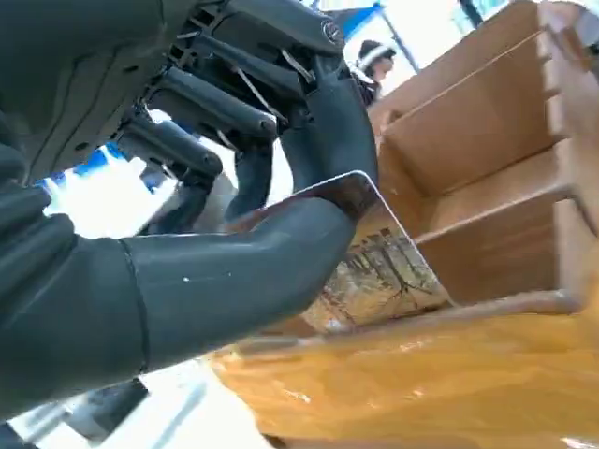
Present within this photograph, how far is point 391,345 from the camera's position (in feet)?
0.426

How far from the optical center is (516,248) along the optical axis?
125 mm

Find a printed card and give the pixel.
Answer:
(382, 271)

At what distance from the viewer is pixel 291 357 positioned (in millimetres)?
167

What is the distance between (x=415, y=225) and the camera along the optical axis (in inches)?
9.10

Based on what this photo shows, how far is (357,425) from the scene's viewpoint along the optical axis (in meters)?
0.170

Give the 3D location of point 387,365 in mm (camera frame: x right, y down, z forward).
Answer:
(30, 49, 137)

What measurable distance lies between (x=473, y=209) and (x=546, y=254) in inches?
3.45

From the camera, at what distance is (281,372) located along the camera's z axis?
0.179 m

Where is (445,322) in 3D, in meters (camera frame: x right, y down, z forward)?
(0.042, 0.028, 0.112)

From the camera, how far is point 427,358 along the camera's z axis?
12.4cm

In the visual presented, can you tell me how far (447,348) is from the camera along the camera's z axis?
0.117m
